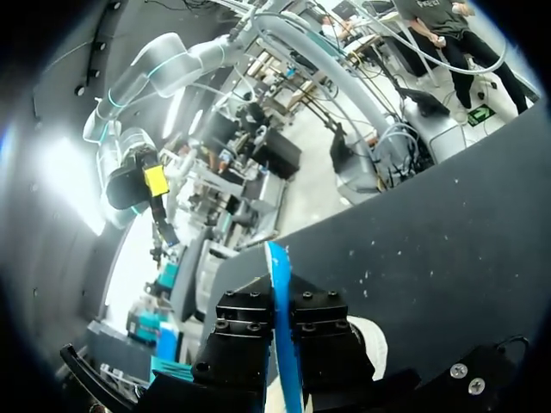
The camera is separated from the blue insole at pixel [281, 336] by eight centimetres.
Measured from the camera, the farther of the spot at [402, 336] and the spot at [223, 77] is the spot at [223, 77].
The spot at [206, 242] lies at roughly one hundred eighteen centimetres from the camera.
From where the picture was taken, the spot at [424, 261] is about thirteen centimetres away.
Looking at the spot at [432, 249] and the spot at [289, 224], what sits nearer the lens is the spot at [432, 249].
The scene depth at the spot at [430, 262] is twelve centimetres.
Going straight from the blue insole at pixel [281, 336] to the spot at [402, 336] covers twelve centimetres.
